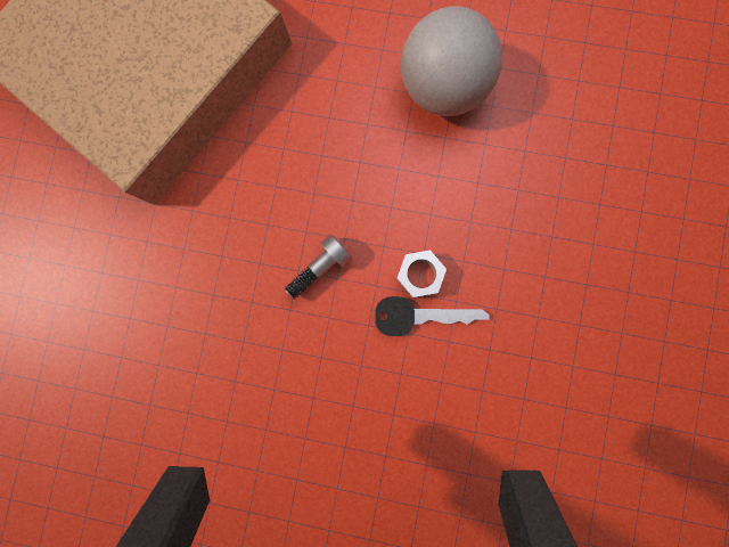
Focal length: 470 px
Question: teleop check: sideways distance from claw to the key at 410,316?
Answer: Right by 2.1 centimetres.

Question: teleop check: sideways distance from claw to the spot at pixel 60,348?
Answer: Left by 14.5 centimetres.

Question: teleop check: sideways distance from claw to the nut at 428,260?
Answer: Right by 2.9 centimetres.

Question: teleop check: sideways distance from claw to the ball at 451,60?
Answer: Right by 3.4 centimetres.

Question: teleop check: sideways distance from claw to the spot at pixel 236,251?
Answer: Left by 6.1 centimetres.

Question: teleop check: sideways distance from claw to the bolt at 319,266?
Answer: Left by 2.0 centimetres.

